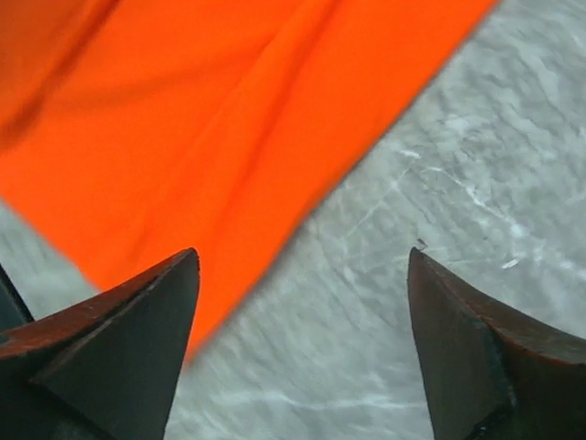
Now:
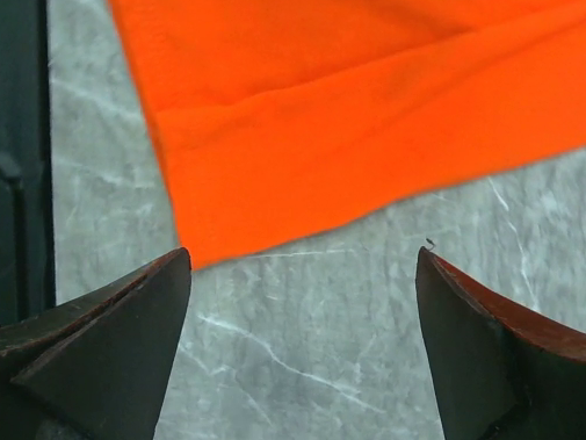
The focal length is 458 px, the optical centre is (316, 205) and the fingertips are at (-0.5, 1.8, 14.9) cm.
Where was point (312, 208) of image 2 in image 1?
[240, 266]
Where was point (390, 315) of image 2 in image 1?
[372, 314]
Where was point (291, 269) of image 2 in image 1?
[262, 323]
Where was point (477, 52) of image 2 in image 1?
[291, 49]
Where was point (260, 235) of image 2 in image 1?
[214, 311]
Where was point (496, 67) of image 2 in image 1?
[316, 50]
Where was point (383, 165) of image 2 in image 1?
[275, 195]
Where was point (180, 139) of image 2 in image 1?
[111, 271]
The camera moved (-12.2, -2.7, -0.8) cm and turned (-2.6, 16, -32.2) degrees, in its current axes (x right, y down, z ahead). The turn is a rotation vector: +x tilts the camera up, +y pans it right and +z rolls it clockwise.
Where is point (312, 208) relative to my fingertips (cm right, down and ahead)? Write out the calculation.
Match in image 1: (240, 266)
Lens distortion: small
Corrected for the turn = (240, 266) rotated by (2.6, -16, 32.2) degrees = (88, 159)
Disparity in x = 88 − 312 = -224 px
Pixels from centre = 88 − 316 = -228 px
Depth = (focal length × move right − pixels from centre × move ahead) ÷ disparity = (458 × (-12.2) − (-228) × (-0.8)) ÷ (-224) = (-5587.6 − 182.4) ÷ (-224) = -5770 ÷ (-224) = 25.8 cm
Right of the camera = (x − centre x) × depth ÷ focal length = (312 − 316) × 25.8 ÷ 458 = -0.2 cm
Down from the camera = (y − centre y) × depth ÷ focal length = (208 − 205) × 25.8 ÷ 458 = 0.2 cm
Offset = (right, down, depth) − fingertips = (-0.2, 0.2, 25.8) − (-0.5, 1.8, 14.9) = (0.3, -1.6, 10.9) cm
Between the fingers? no
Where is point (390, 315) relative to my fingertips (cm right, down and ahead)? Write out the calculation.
Match in image 1: (372, 314)
Lens distortion: small
Corrected for the turn = (372, 314) rotated by (2.6, -16, 32.2) degrees = (188, 273)
Disparity in x = 188 − 390 = -202 px
Pixels from centre = 188 − 316 = -128 px
Depth = (focal length × move right − pixels from centre × move ahead) ÷ disparity = (458 × (-12.2) − (-128) × (-0.8)) ÷ (-202) = (-5587.6 − 102.4) ÷ (-202) = -5690 ÷ (-202) = 28.2 cm
Right of the camera = (x − centre x) × depth ÷ focal length = (390 − 316) × 28.2 ÷ 458 = 4.6 cm
Down from the camera = (y − centre y) × depth ÷ focal length = (315 − 205) × 28.2 ÷ 458 = 6.8 cm
Offset = (right, down, depth) − fingertips = (4.6, 6.8, 28.2) − (-0.5, 1.8, 14.9) = (5.1, 5.0, 13.3) cm
Between the fingers? no
